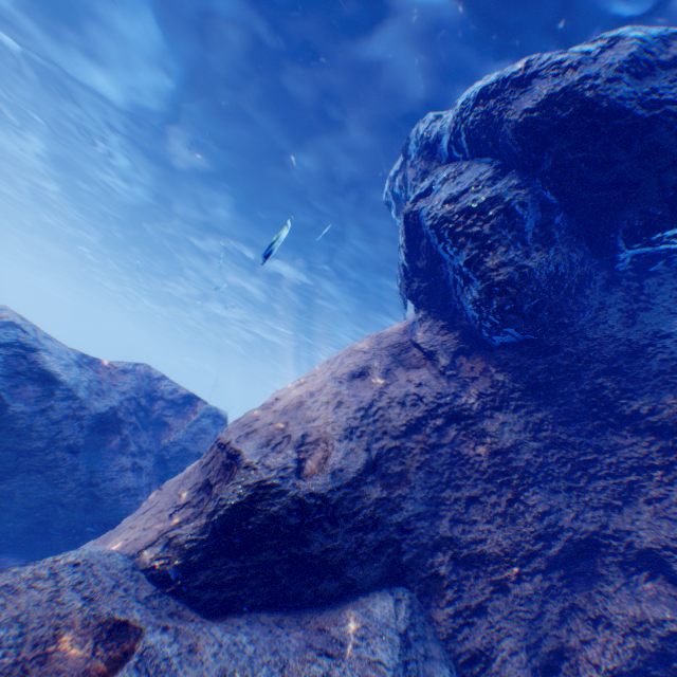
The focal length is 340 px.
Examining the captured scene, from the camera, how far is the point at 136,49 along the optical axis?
9031 mm

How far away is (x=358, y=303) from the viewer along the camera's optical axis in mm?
16406

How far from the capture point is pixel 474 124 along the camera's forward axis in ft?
13.6

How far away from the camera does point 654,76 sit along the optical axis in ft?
10.5

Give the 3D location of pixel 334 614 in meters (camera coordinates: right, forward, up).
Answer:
(-0.04, 3.49, -2.84)

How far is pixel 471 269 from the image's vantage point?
425 cm

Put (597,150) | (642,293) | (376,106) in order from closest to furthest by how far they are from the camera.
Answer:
(597,150)
(642,293)
(376,106)

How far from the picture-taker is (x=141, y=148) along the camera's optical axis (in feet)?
41.9

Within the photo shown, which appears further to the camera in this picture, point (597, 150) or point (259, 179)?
point (259, 179)

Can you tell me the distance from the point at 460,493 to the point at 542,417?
1.45 meters

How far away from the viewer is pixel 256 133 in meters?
9.88

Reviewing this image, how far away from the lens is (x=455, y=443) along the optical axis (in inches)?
177

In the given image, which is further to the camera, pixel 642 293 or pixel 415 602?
pixel 642 293

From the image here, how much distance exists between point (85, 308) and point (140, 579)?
71272 mm

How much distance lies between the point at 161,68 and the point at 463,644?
13551mm

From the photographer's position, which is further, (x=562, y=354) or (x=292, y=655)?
(x=562, y=354)

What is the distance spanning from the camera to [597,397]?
4.21 metres

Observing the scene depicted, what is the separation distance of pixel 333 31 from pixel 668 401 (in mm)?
8412

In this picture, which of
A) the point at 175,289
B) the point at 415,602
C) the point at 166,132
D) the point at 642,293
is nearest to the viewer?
the point at 415,602

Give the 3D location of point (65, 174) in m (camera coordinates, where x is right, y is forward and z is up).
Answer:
(-13.90, 17.20, 8.36)

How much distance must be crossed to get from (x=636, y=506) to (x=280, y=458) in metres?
4.08

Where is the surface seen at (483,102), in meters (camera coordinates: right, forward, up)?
(1.73, 4.02, 2.81)

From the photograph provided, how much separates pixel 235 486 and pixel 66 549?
4.86 metres
